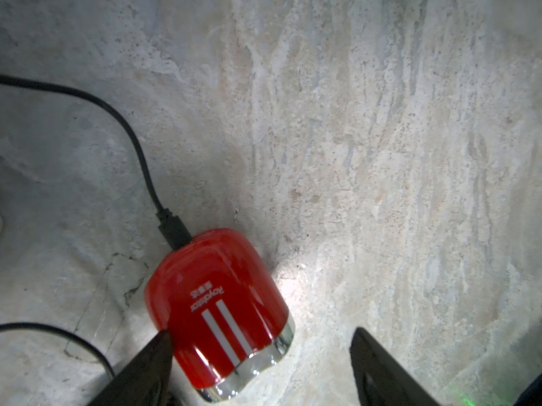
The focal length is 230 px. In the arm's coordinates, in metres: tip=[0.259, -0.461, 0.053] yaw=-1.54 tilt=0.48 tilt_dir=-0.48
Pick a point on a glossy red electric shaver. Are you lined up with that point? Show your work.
Glossy red electric shaver: at (219, 309)
Spot straight below the gripper: (261, 333)
Gap right in the image ≈ -0.017 m
Gap up in the image ≈ 0.012 m
Image right, in the arm's axes = (cos(yaw), sin(yaw)) = (cos(-1.54), sin(-1.54)) = (0.031, -1.000)
Image up, in the arm's axes = (-sin(yaw), cos(yaw)) = (1.000, 0.031)
Move = gap right × image right + gap up × image up = -0.017 × (0.031, -1.000) + 0.012 × (1.000, 0.031) = (0.011, 0.017) m
New position = tip + move = (0.259, -0.461) + (0.011, 0.017) = (0.270, -0.444) m
Length of the move = √(0.011² + 0.017²) = 0.02025 m
Lined up (within 0.02 m)? 0.02025 ≥ 0.02, so no
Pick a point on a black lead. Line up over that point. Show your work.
Black lead: at (138, 148)
Spot straight below the gripper: (261, 333)
Gap right in the image ≈ -0.055 m
Gap up in the image ≈ 0.079 m
Image right, in the arm's axes = (cos(yaw), sin(yaw)) = (cos(-1.54), sin(-1.54)) = (0.031, -1.000)
Image up, in the arm's axes = (-sin(yaw), cos(yaw)) = (1.000, 0.031)
Move = gap right × image right + gap up × image up = -0.055 × (0.031, -1.000) + 0.079 × (1.000, 0.031) = (0.077, 0.057) m
New position = tip + move = (0.259, -0.461) + (0.077, 0.057) = (0.336, -0.404) m
Length of the move = √(0.077² + 0.057²) = 0.096 m
Lined up to begin with (within 0.02 m)? 0.096 ≥ 0.02, so no
